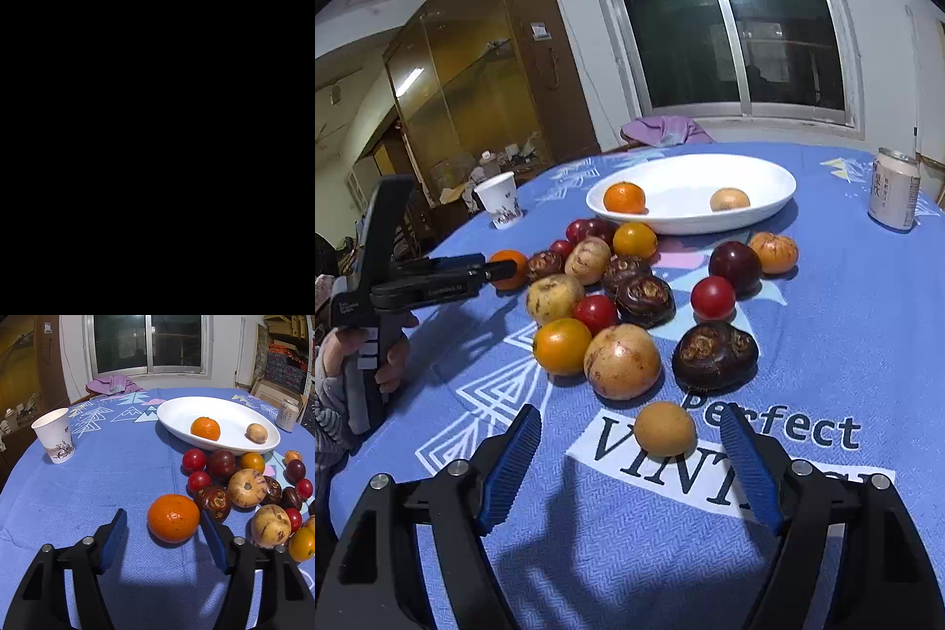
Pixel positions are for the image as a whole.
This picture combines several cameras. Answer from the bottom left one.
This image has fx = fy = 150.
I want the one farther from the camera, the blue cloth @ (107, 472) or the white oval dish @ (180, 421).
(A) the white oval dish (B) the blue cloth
A
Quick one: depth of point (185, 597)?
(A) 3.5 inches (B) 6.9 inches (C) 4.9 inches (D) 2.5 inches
A
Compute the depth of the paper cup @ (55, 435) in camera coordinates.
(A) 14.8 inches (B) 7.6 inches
B
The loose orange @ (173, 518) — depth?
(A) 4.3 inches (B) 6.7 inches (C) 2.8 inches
A
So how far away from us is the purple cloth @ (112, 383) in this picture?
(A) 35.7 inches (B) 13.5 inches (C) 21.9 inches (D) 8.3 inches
A
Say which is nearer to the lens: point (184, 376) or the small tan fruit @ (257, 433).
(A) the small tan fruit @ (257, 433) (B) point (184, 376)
A
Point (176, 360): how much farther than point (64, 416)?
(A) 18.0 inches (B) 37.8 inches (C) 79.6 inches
B
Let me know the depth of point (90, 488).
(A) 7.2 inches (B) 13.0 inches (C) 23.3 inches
A
